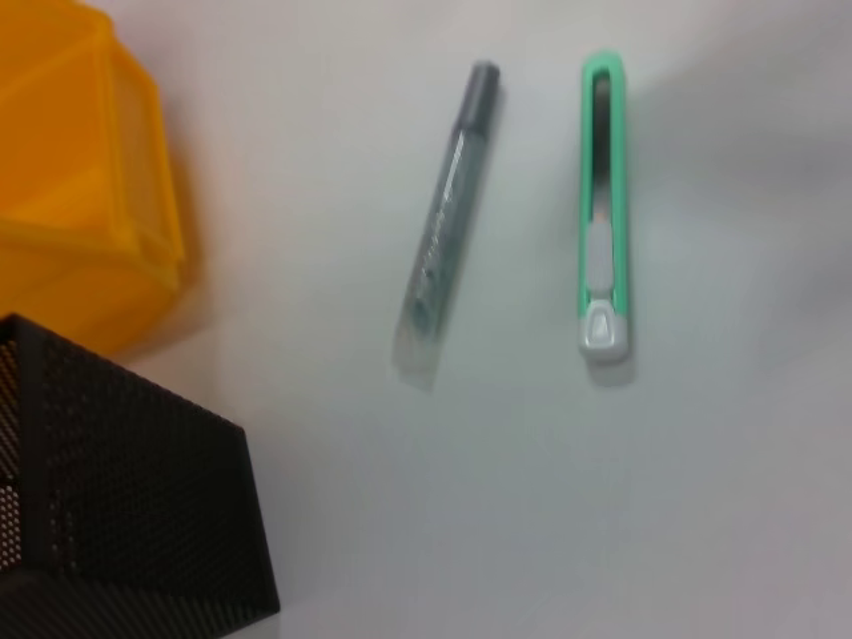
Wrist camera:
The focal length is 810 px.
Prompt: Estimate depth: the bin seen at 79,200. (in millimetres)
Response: approximately 435 mm

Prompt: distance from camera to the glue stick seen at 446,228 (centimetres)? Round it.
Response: approximately 34 cm

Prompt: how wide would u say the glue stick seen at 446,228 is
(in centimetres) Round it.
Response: approximately 2 cm

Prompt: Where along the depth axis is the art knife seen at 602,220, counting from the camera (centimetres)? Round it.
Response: approximately 31 cm

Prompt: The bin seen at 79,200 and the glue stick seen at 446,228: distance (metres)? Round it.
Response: approximately 0.22 m

